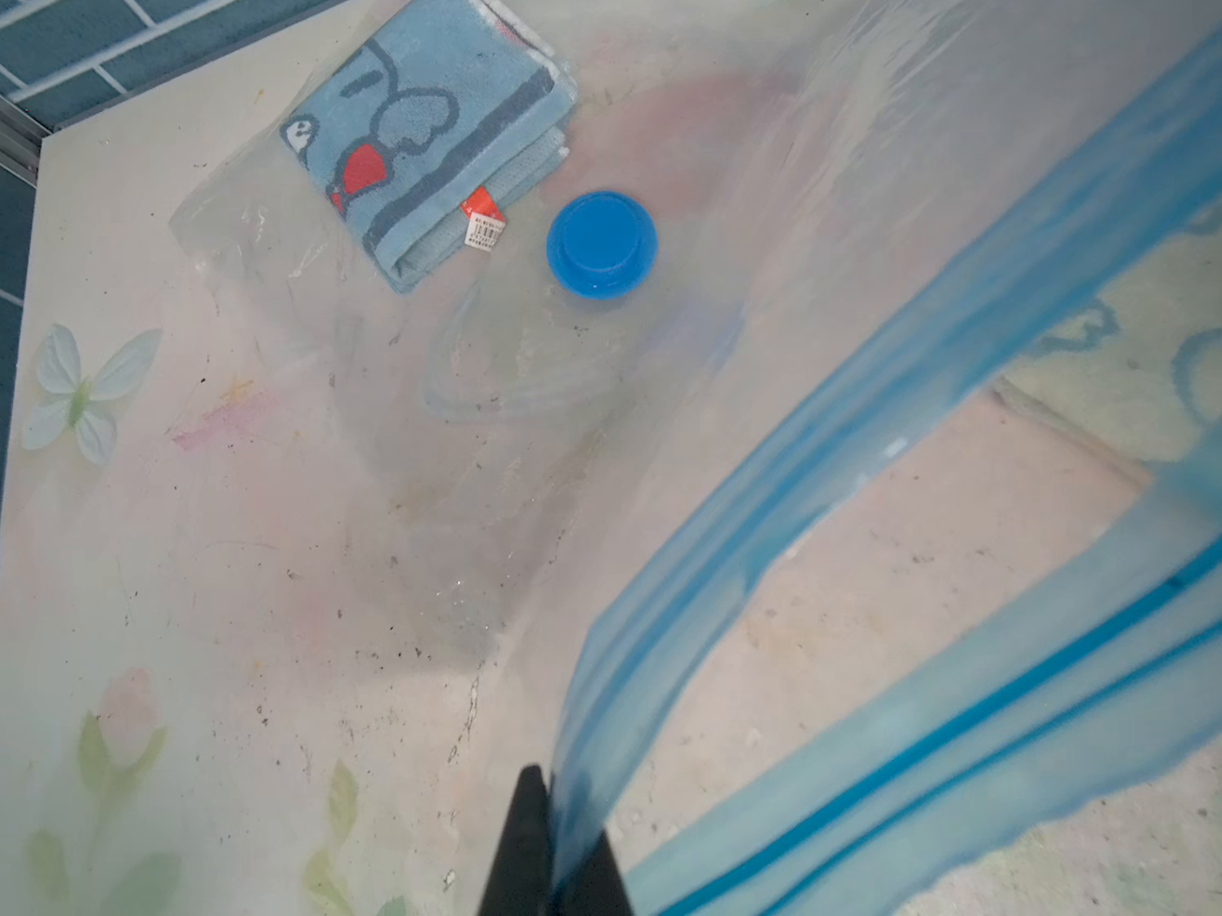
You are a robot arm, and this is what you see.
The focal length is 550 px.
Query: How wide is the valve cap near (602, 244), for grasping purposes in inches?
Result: 2.1 inches.
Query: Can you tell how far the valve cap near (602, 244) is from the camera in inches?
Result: 10.3 inches.
